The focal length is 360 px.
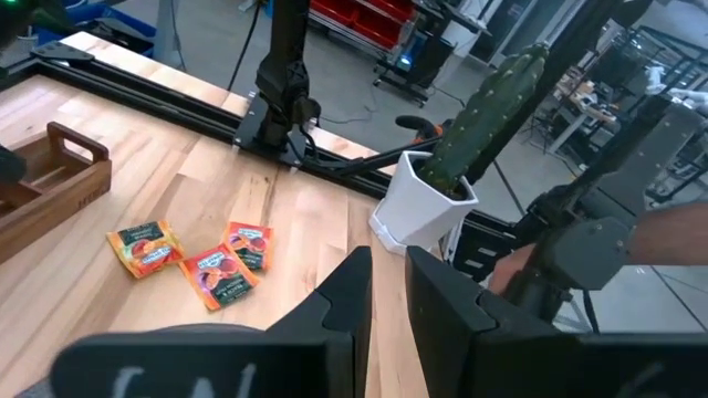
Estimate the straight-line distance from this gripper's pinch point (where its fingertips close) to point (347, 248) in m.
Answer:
0.468

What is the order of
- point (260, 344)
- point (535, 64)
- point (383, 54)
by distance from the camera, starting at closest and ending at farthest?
1. point (260, 344)
2. point (535, 64)
3. point (383, 54)

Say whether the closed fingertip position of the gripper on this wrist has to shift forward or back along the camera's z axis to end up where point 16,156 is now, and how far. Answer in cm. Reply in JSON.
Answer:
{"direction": "forward", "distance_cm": 15.2}

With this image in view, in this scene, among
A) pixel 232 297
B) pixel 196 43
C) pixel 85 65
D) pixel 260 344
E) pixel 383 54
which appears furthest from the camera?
pixel 383 54

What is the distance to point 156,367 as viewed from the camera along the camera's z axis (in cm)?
3.5

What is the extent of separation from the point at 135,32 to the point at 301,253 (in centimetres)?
230.0

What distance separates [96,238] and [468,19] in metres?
3.952

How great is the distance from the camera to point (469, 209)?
1.873 feet

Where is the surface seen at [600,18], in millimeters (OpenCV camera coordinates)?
(338, -256, 493)

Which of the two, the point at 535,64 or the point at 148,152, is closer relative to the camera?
the point at 535,64

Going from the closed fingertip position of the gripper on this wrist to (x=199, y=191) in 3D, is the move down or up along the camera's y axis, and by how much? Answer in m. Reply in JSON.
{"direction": "up", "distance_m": 0.034}

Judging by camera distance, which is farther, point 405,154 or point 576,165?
point 576,165

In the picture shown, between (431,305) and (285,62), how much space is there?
20.75 inches

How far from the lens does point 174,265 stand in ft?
1.376

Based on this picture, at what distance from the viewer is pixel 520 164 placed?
4.071 metres

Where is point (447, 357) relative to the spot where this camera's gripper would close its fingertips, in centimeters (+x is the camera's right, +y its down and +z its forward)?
(0.8, 1.2, -3.9)

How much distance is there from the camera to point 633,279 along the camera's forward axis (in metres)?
3.202

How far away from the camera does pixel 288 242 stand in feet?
1.721

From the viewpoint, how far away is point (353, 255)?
9.8 cm

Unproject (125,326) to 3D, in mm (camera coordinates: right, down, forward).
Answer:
(-228, 123, 349)

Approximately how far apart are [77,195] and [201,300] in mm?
183

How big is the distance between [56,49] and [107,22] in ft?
6.397

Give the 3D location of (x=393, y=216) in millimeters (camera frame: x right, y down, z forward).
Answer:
(60, 23, 595)

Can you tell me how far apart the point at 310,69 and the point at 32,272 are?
3.335 metres

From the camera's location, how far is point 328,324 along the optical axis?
0.202ft

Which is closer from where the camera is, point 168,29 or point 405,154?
point 405,154

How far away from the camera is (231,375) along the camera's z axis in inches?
1.39
